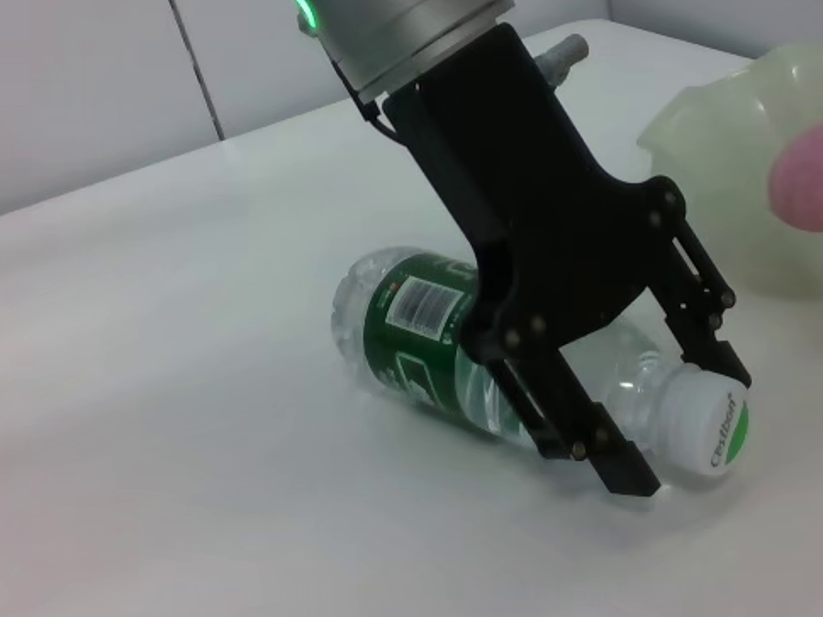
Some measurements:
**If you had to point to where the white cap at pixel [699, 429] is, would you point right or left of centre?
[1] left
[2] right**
2

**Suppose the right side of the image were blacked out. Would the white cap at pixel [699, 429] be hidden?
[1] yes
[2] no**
1

